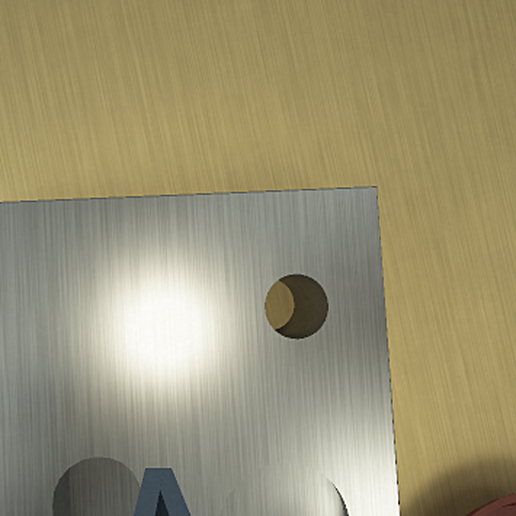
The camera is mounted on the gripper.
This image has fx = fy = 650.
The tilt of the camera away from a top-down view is 9°.
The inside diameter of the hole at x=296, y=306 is 0.8 in.
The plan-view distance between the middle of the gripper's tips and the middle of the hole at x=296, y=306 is 2.7 in.
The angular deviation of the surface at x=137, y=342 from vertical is 90°.
